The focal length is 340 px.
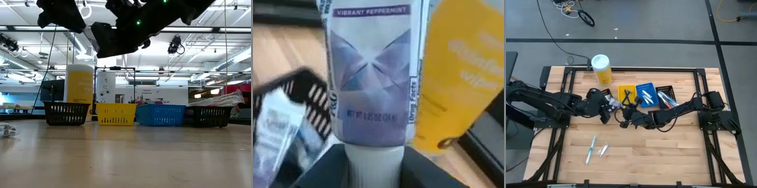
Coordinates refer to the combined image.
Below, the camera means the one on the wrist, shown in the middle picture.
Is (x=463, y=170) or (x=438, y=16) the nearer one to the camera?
(x=438, y=16)

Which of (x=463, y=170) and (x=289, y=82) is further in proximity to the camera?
(x=463, y=170)

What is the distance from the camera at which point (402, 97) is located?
91 millimetres

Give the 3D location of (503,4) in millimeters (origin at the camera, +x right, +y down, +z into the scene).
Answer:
(103, -74, 295)

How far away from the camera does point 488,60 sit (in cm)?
32.1

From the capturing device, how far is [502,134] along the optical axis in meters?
2.50

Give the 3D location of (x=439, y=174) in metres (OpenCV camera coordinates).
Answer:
(0.015, 0.020, 0.084)

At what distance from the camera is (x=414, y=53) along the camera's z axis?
90mm

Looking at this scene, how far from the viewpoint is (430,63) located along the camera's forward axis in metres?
0.34

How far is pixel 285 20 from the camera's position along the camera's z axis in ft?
1.60

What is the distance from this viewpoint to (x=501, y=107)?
2625 mm

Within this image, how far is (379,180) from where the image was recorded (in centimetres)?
9.3

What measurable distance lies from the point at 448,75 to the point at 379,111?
0.840ft

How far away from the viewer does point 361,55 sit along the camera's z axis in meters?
0.09

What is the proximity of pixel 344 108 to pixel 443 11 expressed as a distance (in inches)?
10.33

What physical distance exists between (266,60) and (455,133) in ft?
0.79

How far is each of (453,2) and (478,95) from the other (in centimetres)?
9.4

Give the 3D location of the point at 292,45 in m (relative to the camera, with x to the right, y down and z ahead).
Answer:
(-0.120, -0.067, 0.461)

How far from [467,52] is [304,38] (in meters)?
0.26

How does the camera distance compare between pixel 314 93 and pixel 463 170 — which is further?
pixel 463 170
